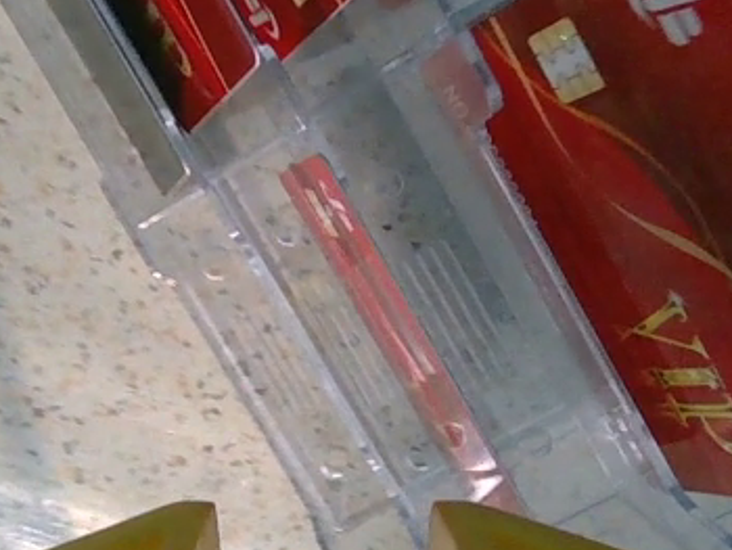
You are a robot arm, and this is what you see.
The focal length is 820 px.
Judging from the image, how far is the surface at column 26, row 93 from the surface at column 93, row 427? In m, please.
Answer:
0.091 metres
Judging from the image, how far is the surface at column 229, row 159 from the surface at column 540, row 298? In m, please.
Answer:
0.086 metres
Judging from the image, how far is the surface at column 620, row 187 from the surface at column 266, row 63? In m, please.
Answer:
0.059 metres
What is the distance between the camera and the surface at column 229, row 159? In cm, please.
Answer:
19.7 centimetres
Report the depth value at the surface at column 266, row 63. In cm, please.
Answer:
13.4 centimetres
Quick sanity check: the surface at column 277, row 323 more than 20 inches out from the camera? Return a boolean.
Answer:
False
